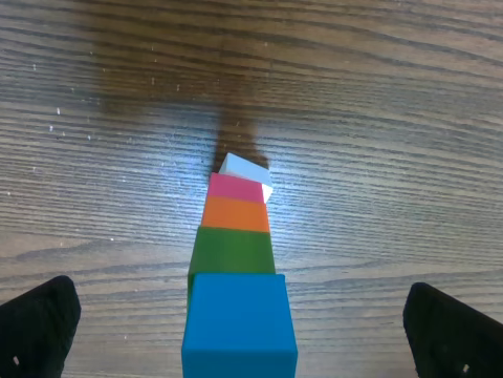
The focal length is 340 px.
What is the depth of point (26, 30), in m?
0.166
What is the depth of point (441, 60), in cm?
17.3
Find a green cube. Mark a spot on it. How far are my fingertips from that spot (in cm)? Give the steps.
Where the fingertips would meet: pixel (240, 298), depth ≈ 9.9 cm
Green cube: pixel (233, 251), depth ≈ 11.2 cm
Forward = object depth - fingertip depth = 11.2 - 9.9 = 1.3 cm
Right of the fingertips ≈ -0.2 cm
Down from the fingertips ≈ -1.1 cm
Straight-line distance = sqrt(forward^2 + right^2 + down^2) = sqrt(1.3^2 + (-0.2)^2 + (-1.1)^2) = 1.7 cm
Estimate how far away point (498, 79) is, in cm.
17.7
